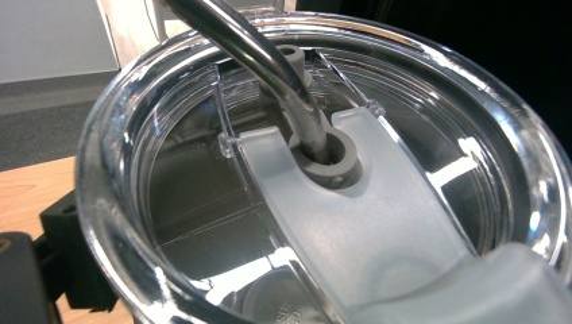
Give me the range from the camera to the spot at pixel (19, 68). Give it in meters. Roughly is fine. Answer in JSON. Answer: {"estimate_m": 1.41}
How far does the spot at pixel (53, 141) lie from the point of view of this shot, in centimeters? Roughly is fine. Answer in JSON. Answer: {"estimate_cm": 126}
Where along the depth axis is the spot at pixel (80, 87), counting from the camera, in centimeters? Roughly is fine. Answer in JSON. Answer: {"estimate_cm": 155}
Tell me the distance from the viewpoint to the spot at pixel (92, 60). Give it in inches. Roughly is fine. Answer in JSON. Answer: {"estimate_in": 60}
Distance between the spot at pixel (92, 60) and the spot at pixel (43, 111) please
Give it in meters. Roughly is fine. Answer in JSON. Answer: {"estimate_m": 0.35}
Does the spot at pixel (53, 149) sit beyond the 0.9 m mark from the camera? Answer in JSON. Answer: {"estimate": true}
